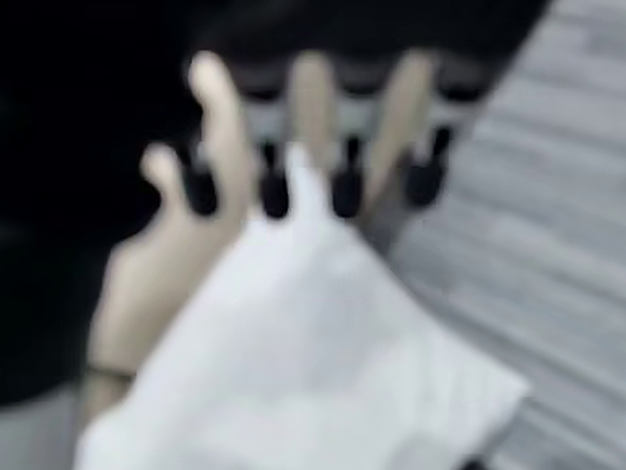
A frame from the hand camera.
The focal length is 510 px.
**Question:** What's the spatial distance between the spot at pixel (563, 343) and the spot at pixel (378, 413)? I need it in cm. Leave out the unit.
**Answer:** 25.4

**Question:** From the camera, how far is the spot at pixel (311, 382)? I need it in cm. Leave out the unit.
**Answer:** 50.3

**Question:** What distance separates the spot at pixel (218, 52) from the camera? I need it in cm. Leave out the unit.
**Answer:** 8.1

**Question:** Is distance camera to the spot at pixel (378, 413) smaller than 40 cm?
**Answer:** No

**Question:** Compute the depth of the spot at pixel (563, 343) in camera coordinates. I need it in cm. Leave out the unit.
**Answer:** 60.1

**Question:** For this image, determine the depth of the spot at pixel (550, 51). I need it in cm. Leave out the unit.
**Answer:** 78.7

